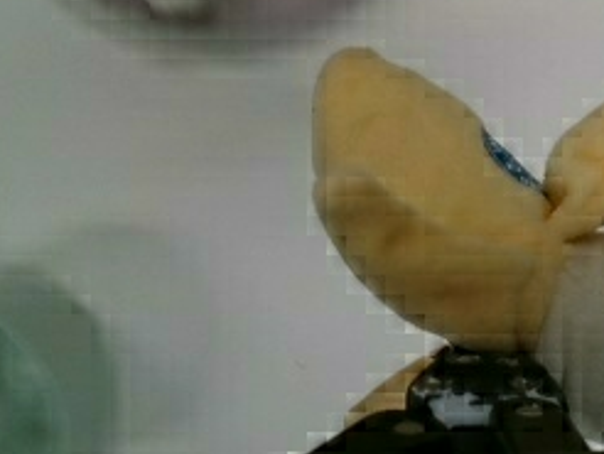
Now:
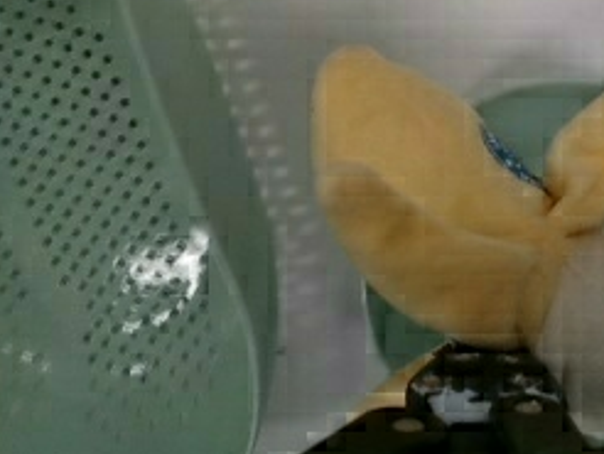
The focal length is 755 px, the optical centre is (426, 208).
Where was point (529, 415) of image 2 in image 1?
on the gripper
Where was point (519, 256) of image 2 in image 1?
moved
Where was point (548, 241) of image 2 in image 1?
moved
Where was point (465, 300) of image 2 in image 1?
moved
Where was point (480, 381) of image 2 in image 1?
on the gripper
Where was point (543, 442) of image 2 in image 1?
on the gripper
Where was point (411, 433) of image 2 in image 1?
on the gripper
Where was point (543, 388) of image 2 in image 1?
on the gripper
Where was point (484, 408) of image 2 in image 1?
on the gripper
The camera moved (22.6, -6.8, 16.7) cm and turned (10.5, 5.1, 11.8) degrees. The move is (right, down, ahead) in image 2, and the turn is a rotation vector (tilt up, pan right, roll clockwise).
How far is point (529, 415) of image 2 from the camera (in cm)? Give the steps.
In image 1: it moves with the camera, so can't triangulate
Estimated depth ≈ 11.0 cm
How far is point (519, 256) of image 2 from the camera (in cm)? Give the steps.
In image 1: it moved, so can't triangulate
Estimated depth ≈ 15.1 cm
